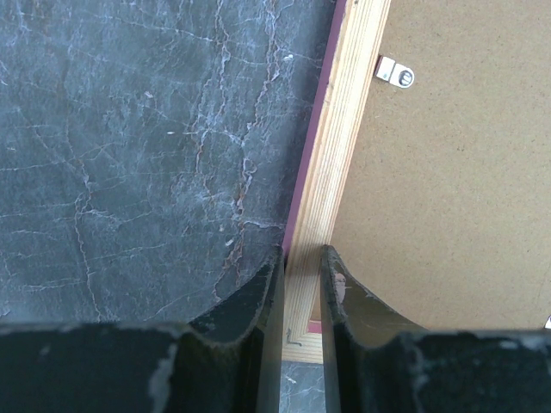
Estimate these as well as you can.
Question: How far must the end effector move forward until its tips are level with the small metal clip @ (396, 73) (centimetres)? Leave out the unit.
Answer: 4.9

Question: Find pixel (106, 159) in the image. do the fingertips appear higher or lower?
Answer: lower

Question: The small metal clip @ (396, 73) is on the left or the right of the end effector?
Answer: right

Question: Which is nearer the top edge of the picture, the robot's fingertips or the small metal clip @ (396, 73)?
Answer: the small metal clip @ (396, 73)

